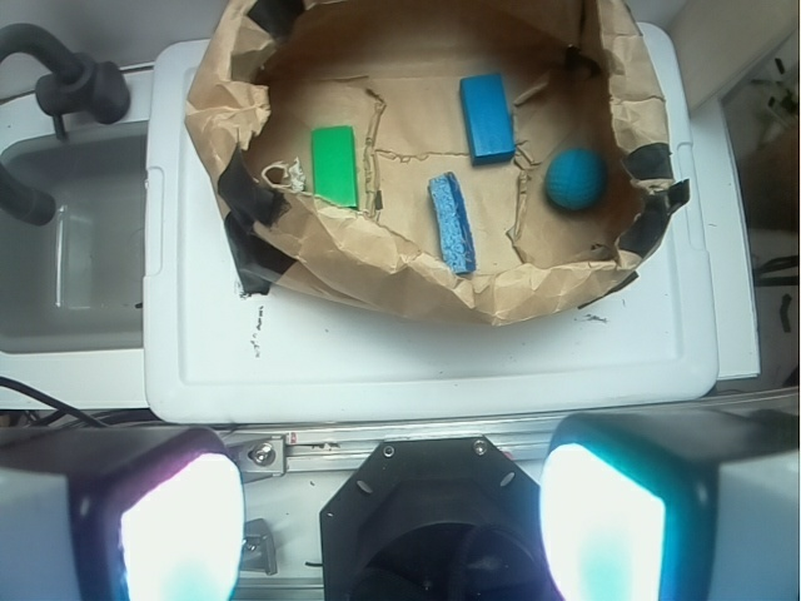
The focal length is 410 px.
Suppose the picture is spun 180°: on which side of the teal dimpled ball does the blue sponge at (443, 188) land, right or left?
Right.

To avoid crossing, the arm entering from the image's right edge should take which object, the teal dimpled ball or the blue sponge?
The teal dimpled ball.

